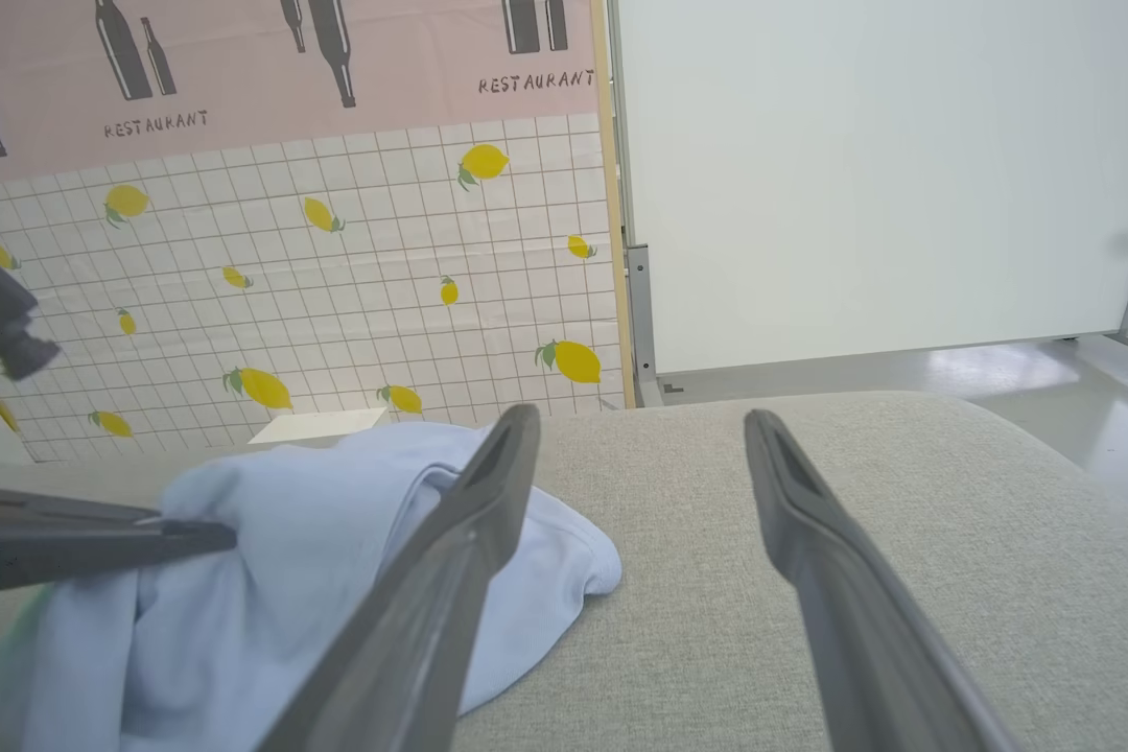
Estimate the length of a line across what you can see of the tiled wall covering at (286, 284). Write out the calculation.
Physical size ≈ 48.0 cm
Edges: (274, 143), (298, 411)
Size in pixels = sqrt((298 - 274)^2 + (411 - 143)^2) = 269 px
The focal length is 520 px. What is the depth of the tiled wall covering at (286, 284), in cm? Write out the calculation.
Depth = focal length * physical size / size in pixels = 520 * 48.0 / 269 = 92.8 cm
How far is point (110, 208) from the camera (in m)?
0.81
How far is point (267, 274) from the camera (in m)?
0.87
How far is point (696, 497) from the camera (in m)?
0.34
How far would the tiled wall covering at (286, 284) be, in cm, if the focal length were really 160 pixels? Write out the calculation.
Depth = focal length * physical size / size in pixels = 160 * 48.0 / 269 = 28.6 cm
